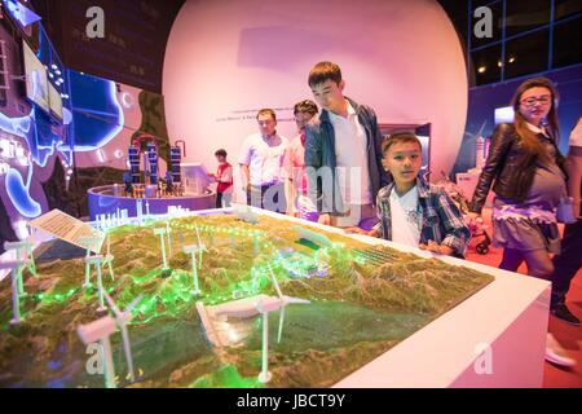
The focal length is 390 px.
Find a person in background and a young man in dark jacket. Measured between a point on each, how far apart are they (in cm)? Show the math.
Person in background: pixel (528, 189), depth: about 205.0 cm
Young man in dark jacket: pixel (342, 153), depth: about 221.2 cm
Offset in the image plane: about 96.9 cm
Depth offset = 221.2 - 205.0 = 16.2 cm
Straight-line distance = sqrt(offset in the image plane^2 + depth offset^2) = sqrt(96.9^2 + 16.2^2) = 98.2 cm
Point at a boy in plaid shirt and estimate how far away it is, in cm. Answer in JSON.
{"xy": [415, 203], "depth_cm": 183.6}
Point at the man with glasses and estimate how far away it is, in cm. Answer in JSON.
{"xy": [299, 166], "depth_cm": 332.2}
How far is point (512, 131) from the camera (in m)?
2.092
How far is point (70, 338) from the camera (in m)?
1.029
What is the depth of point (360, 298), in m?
1.238
